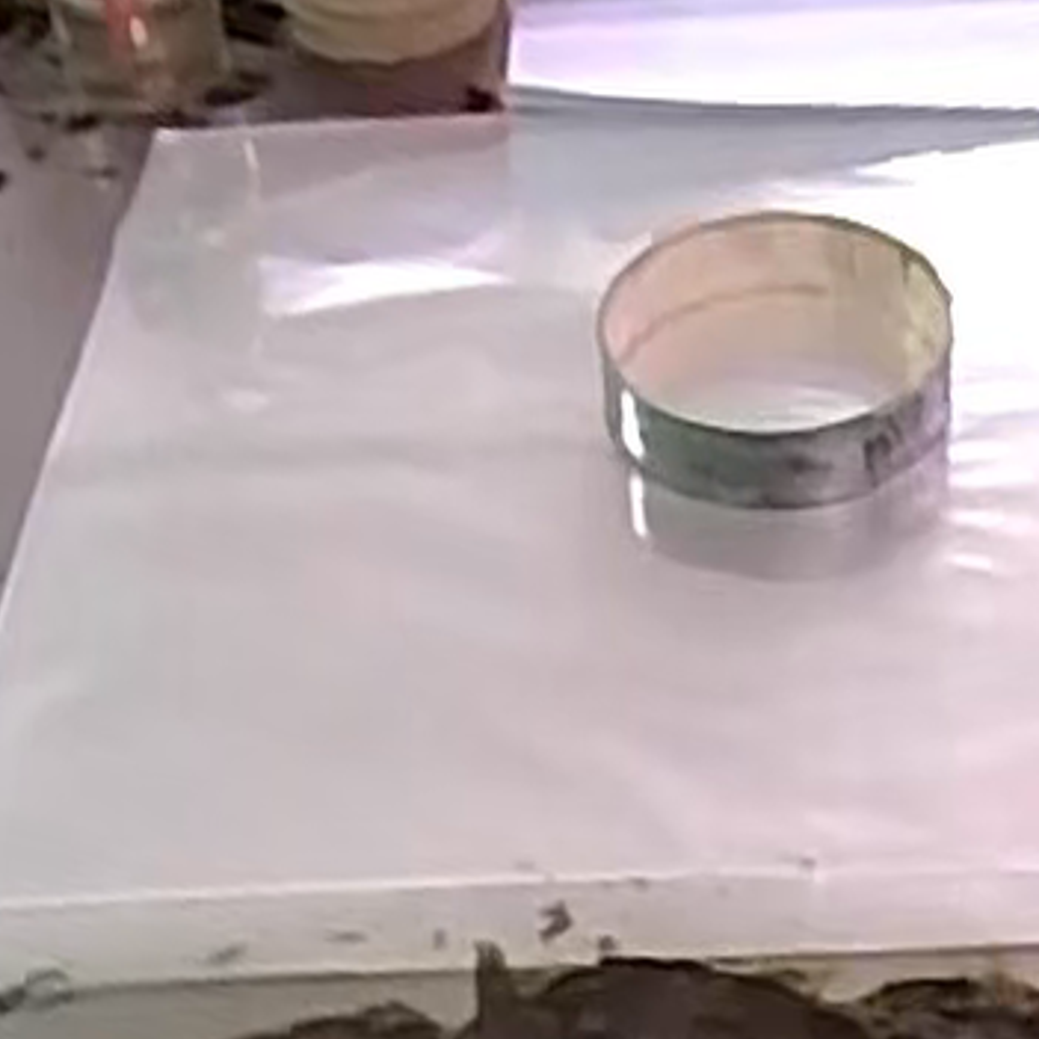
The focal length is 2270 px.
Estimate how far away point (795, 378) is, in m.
1.121
